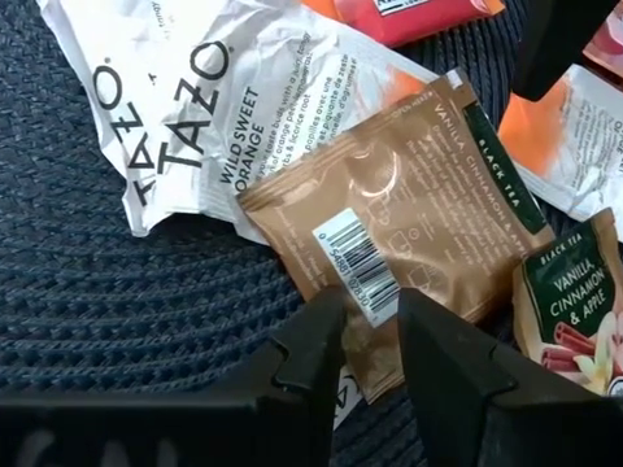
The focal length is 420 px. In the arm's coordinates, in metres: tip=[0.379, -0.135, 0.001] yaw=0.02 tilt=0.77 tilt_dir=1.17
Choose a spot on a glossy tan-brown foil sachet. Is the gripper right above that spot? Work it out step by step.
Glossy tan-brown foil sachet: pixel (399, 234)
Spot straight below the gripper: (375, 310)
Gap right in the picture ≈ -0.003 m
Gap up in the picture ≈ 0.015 m
Picture right, in the arm's axes = (cos(yaw), sin(yaw)) = (cos(0.02), sin(0.02)) = (1.000, 0.020)
Picture up, in the arm's axes = (-sin(yaw), cos(yaw)) = (-0.020, 1.000)
Move = gap right × picture right + gap up × picture up = -0.003 × (1.000, 0.020) + 0.015 × (-0.020, 1.000) = (-0.003, 0.015) m
Goal = tip + move = (0.379, -0.135) + (-0.003, 0.015) = (0.376, -0.120) m
Distance to move = √((-0.003)² + 0.015²) = 0.015 m
Lined up (within 0.02 m)? 0.015 < 0.02, so yes
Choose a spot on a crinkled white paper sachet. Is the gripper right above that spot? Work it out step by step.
Crinkled white paper sachet: pixel (210, 110)
Spot straight below the gripper: (375, 310)
Gap right in the picture ≈ -0.047 m
Gap up in the picture ≈ 0.036 m
Picture right, in the arm's axes = (cos(yaw), sin(yaw)) = (cos(0.02), sin(0.02)) = (1.000, 0.020)
Picture up, in the arm's axes = (-sin(yaw), cos(yaw)) = (-0.020, 1.000)
Move = gap right × picture right + gap up × picture up = -0.047 × (1.000, 0.020) + 0.036 × (-0.020, 1.000) = (-0.048, 0.035) m
Goal = tip + move = (0.379, -0.135) + (-0.048, 0.035) = (0.331, -0.100) m
Distance to move = √((-0.048)² + 0.035²) = 0.059 m
Lined up (within 0.02 m)? 0.059 ≥ 0.02, so no
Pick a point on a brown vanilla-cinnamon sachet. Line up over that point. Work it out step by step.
Brown vanilla-cinnamon sachet: pixel (580, 311)
Spot straight below the gripper: (375, 310)
Gap right in the picture ≈ 0.059 m
Gap up in the picture ≈ 0.001 m
Picture right, in the arm's axes = (cos(yaw), sin(yaw)) = (cos(0.02), sin(0.02)) = (1.000, 0.020)
Picture up, in the arm's axes = (-sin(yaw), cos(yaw)) = (-0.020, 1.000)
Move = gap right × picture right + gap up × picture up = 0.059 × (1.000, 0.020) + 0.001 × (-0.020, 1.000) = (0.059, 0.002) m
Goal = tip + move = (0.379, -0.135) + (0.059, 0.002) = (0.438, -0.133) m
Distance to move = √(0.059² + 0.002²) = 0.059 m
Lined up already (within 0.02 m)? 0.059 ≥ 0.02, so no
